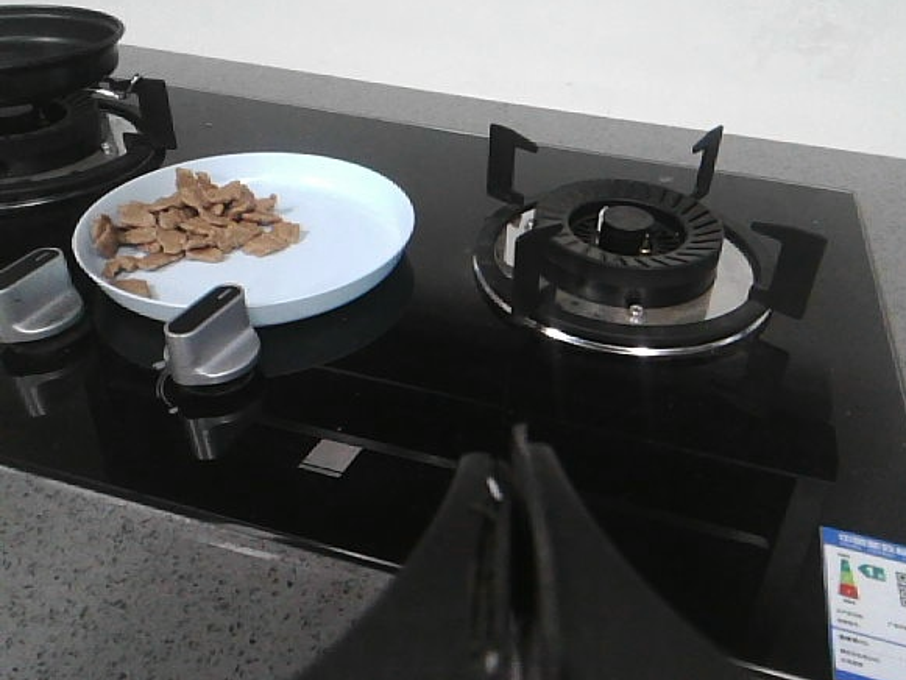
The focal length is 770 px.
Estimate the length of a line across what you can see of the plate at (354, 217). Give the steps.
Real span ≈ 17.8 cm
Edge pixels: (72, 239), (407, 239)
Span in the image = 407 - 72 = 335 px
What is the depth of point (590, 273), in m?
0.410
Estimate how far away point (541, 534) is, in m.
0.087
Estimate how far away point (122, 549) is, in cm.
28.6
